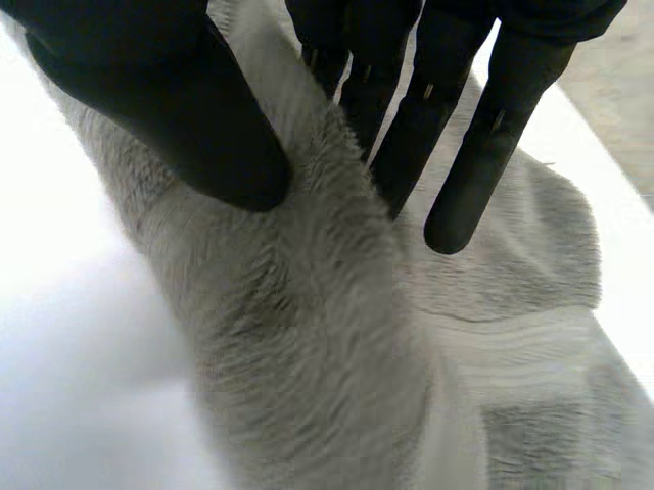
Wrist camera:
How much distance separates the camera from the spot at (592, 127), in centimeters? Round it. 61
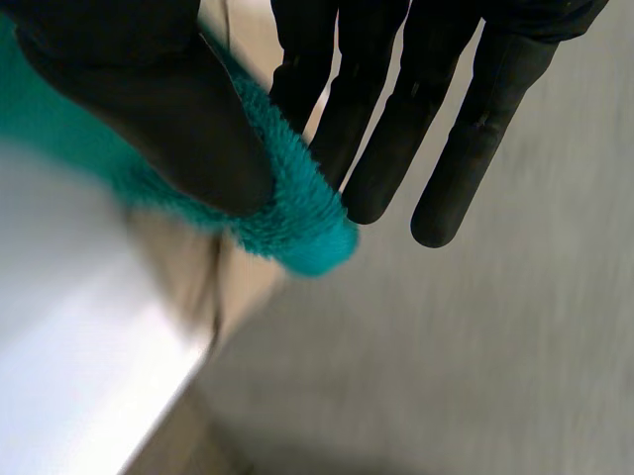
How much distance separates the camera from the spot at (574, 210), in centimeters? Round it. 59
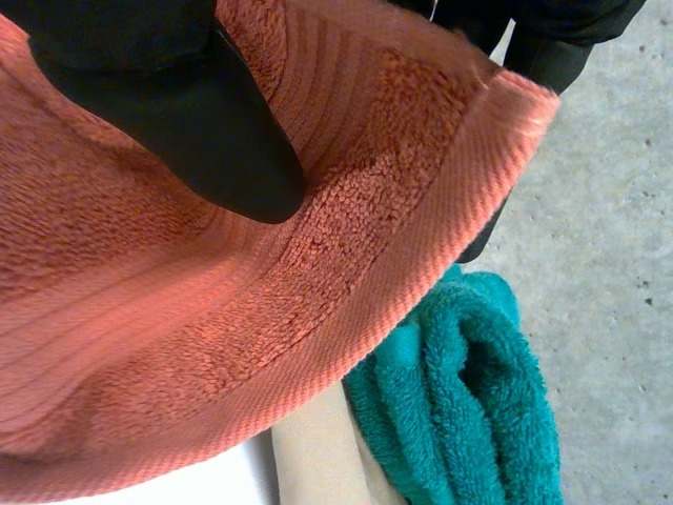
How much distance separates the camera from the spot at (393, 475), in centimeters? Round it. 19
